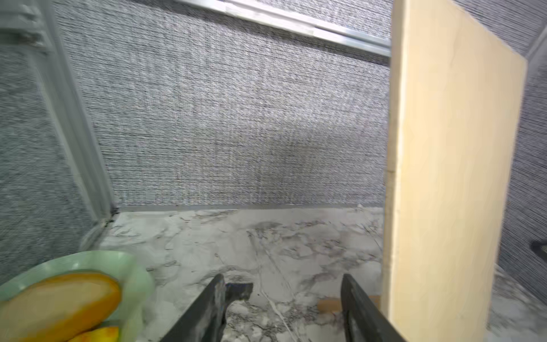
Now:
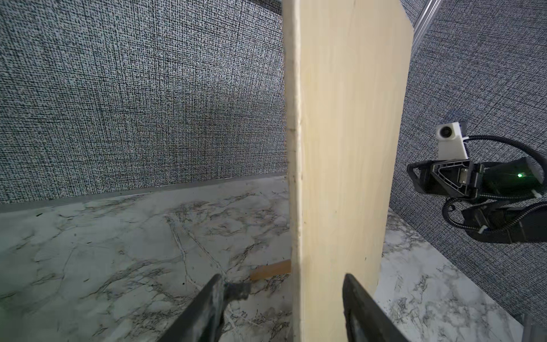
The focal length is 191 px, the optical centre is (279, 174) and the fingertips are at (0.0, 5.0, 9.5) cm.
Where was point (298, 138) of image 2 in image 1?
[397, 179]
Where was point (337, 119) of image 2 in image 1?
[431, 162]
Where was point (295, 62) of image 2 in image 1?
[399, 120]
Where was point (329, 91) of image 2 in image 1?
[424, 139]
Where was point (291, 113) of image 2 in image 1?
[391, 159]
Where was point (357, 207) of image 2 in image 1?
[451, 251]
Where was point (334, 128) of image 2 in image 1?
[427, 169]
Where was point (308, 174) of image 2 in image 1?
[402, 210]
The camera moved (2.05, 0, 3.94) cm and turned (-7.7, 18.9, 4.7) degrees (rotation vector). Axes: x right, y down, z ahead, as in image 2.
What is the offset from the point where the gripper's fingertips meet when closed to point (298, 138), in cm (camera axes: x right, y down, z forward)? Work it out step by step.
In image 1: (397, 179)
Lens distortion: small
With the camera's turn undone = (397, 179) rotated by (7.7, -18.9, -4.7) degrees = (322, 148)
Shift in x = 322 − 298 = 24 px
Pixels from centre = 322 − 279 = 43 px
Depth = (focal length × move right − pixels from centre × move ahead) ÷ shift = (191 × 2.05 − 43 × 3.94) ÷ 24 = (391.55 − 169.42) ÷ 24 = 222.13 ÷ 24 = 9.3 cm
Right of the camera ≈ 0.9 cm
Down from the camera ≈ -1.6 cm
Offset = (right, down, depth) − fingertips = (0.9, -1.6, 9.3) − (0.0, 5.0, 9.5) = (0.9, -6.6, -0.2) cm
Between the fingers? no
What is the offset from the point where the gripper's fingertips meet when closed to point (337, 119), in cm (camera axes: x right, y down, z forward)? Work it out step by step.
In image 1: (431, 162)
Lens distortion: small, but non-square pixels can throw off triangulation
Estimated depth ≈ 12.3 cm
Right of the camera ≈ 3.7 cm
Down from the camera ≈ -3.3 cm
Offset = (right, down, depth) − fingertips = (3.7, -3.3, 12.3) − (0.0, 5.0, 9.5) = (3.7, -8.3, 2.8) cm
Between the fingers? no
